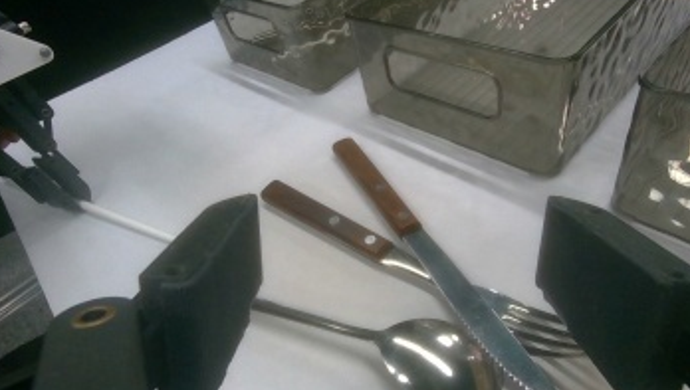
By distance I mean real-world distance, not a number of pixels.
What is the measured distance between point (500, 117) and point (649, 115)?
7.7cm

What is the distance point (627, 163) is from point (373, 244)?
12.7 cm

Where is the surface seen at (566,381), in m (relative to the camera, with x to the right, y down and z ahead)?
(0.088, 0.074, 0.168)

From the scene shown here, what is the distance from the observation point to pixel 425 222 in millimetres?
242

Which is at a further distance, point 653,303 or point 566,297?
point 566,297

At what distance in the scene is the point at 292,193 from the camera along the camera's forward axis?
0.27m

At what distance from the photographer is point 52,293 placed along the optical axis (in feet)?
0.88

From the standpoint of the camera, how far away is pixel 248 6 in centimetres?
36.0

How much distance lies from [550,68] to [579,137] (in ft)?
0.22

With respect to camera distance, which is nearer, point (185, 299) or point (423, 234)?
point (185, 299)

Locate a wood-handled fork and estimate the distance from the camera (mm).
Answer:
(324, 220), 248 mm

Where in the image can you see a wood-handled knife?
(377, 196)

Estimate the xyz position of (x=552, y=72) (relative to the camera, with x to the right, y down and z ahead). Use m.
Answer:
(0.098, -0.058, 0.200)

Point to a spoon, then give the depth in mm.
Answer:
(437, 357), 183 mm

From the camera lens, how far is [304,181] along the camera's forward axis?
0.29 metres

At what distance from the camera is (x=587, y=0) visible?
382 mm

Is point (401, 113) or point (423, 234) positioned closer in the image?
point (423, 234)

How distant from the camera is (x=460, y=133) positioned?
0.894 ft

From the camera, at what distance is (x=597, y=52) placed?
210 millimetres

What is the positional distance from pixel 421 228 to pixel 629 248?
0.15 meters
